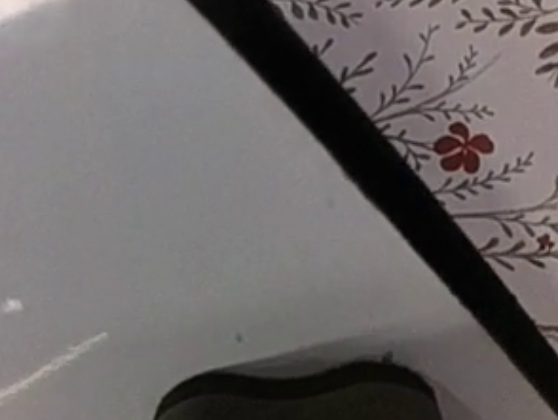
What's the length of the vector from the spot at pixel x=147, y=409 to the spot at pixel x=334, y=238 (centimeters)? Answer: 3.6 cm
What distance separates the spot at pixel x=139, y=287 from the camera (centimeters)? Answer: 8.1 cm
Less than 17 cm between the lens and the spot at pixel x=194, y=162? Answer yes or no. Answer: yes
Quick check: how far is the spot at pixel x=10, y=295 from the spot at pixel x=139, y=287 (centimeters)? Answer: 1.8 cm
